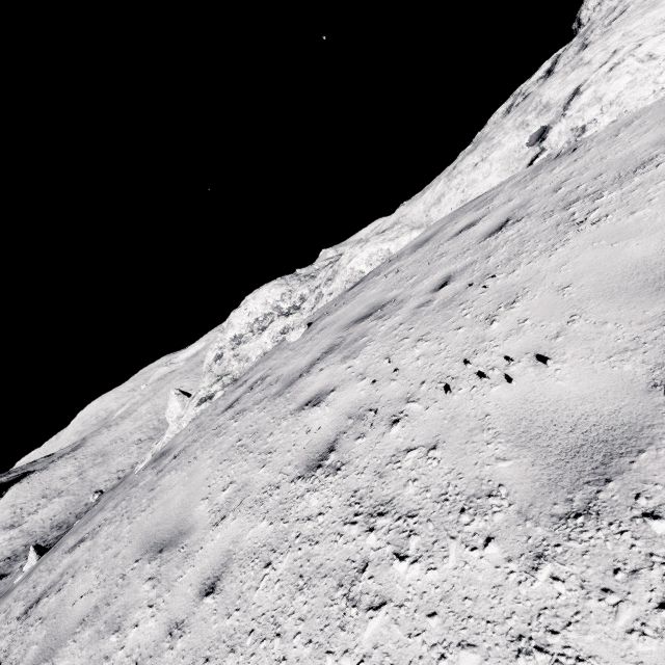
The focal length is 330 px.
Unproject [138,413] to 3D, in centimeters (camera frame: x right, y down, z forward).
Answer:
(-3865, 1606, 6631)

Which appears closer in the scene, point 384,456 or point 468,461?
point 468,461

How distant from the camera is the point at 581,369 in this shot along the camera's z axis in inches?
87.4

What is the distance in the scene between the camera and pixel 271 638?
2195 millimetres

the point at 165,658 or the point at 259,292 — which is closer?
the point at 165,658

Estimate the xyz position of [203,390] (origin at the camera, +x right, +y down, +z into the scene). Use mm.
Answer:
(-3924, 1749, 10086)

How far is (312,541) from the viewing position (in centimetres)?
257

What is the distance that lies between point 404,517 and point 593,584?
3.39 feet

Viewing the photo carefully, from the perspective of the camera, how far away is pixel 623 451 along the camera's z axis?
1.73 metres

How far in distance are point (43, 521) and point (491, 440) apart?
6288 cm

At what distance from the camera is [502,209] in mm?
5520

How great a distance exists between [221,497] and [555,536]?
343 centimetres

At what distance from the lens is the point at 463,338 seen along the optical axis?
3246mm

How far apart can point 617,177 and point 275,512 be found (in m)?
5.21

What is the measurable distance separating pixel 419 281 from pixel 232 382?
628 centimetres

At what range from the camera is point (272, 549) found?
278 centimetres

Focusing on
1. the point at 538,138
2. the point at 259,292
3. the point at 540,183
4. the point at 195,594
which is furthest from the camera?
the point at 259,292

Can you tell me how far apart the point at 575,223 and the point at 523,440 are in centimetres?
278

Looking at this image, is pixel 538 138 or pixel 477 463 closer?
pixel 477 463

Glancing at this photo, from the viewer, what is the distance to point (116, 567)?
4199 millimetres

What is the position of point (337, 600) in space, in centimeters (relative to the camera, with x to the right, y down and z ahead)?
(3, 170, 211)

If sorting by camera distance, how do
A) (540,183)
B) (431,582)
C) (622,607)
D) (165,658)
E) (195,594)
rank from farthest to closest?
(540,183)
(195,594)
(165,658)
(431,582)
(622,607)

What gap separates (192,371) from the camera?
230 feet
